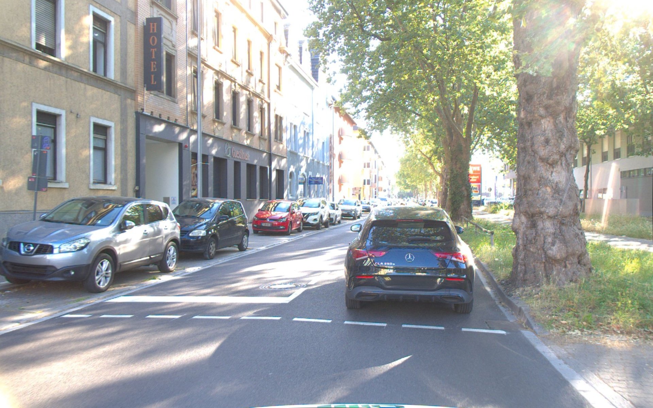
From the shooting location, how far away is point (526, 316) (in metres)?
7.44

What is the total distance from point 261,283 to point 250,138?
22522 millimetres

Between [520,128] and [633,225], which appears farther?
[633,225]

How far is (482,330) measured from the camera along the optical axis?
6543 millimetres

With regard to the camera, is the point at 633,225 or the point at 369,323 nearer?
the point at 369,323

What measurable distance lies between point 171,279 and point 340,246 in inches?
304

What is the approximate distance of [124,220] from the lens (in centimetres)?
1061

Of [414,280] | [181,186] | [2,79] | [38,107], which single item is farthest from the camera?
[181,186]

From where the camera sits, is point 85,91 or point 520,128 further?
point 85,91

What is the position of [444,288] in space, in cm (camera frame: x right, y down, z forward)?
(137, 101, 668)

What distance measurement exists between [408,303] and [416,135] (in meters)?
60.6

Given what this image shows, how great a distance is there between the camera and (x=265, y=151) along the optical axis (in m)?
35.6

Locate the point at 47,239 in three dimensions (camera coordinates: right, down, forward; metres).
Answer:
(-4.63, 0.60, 8.93)

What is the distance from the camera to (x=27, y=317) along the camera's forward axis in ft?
25.5

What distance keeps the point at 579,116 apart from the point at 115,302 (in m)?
7.92

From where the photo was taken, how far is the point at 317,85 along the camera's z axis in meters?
50.1

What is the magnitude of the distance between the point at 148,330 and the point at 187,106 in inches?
706

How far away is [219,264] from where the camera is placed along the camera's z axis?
1361 cm

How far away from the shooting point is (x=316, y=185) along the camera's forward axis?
51.9 meters

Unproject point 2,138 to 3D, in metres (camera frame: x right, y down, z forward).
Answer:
(-8.04, -1.46, 13.41)

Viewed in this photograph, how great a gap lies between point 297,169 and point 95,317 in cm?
3649

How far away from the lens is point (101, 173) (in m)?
17.9

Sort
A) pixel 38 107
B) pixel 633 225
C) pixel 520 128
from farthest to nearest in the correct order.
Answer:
pixel 633 225, pixel 38 107, pixel 520 128
